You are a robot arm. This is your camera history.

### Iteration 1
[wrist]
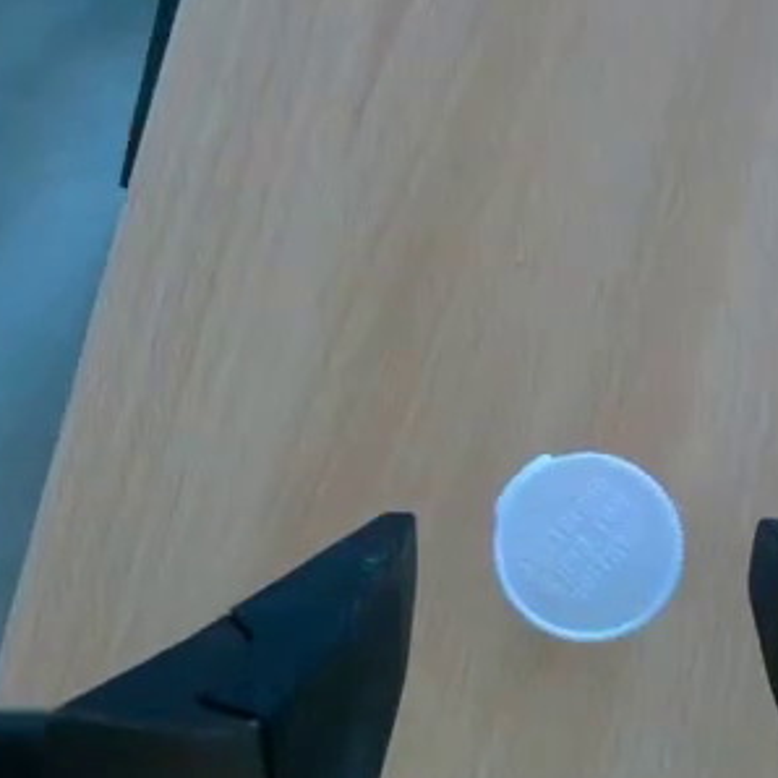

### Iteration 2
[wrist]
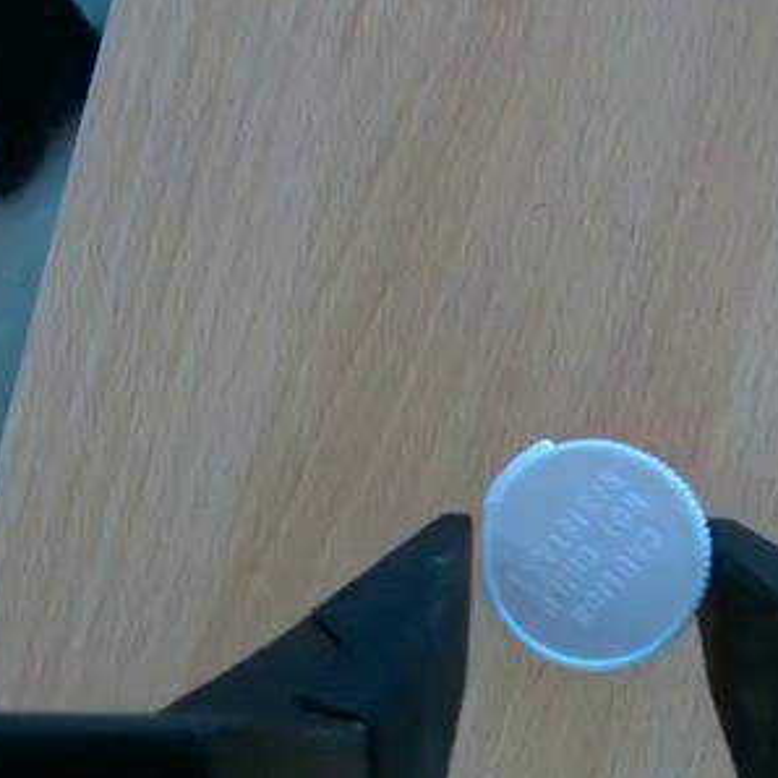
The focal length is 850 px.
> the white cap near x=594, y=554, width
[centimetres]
2.6
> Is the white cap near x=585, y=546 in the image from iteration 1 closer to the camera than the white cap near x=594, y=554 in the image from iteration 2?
No
